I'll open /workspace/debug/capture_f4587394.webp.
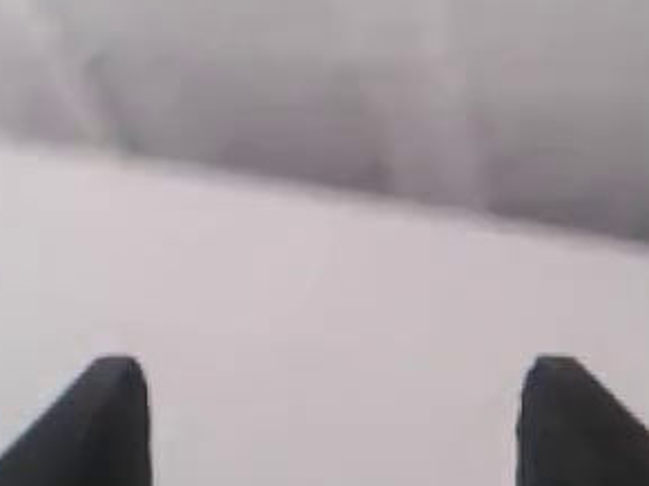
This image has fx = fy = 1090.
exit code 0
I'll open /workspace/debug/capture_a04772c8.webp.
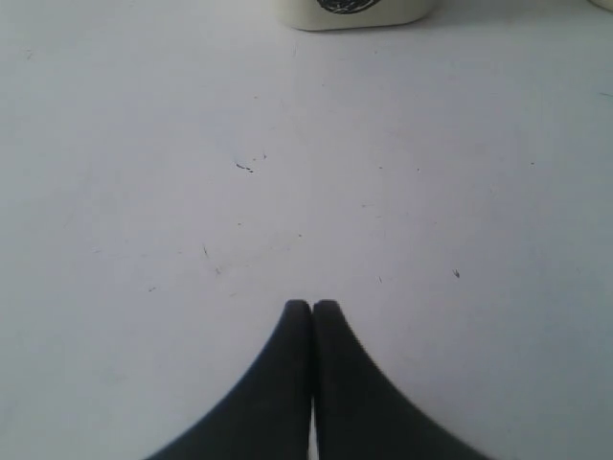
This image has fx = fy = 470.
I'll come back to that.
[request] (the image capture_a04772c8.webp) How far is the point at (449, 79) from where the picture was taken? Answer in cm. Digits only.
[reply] 37.3
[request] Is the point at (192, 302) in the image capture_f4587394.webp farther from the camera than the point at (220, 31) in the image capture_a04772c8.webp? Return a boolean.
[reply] True
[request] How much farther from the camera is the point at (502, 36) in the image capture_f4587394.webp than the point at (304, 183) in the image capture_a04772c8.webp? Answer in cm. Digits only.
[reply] 24.9
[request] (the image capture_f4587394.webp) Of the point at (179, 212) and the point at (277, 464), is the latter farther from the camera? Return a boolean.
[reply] False
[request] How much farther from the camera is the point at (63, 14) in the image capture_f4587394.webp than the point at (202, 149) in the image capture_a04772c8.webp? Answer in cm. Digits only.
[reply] 31.3
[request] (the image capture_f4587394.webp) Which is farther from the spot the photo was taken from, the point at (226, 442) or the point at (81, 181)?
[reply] point at (81, 181)
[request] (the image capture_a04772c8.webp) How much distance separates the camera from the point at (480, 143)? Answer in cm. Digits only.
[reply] 32.7
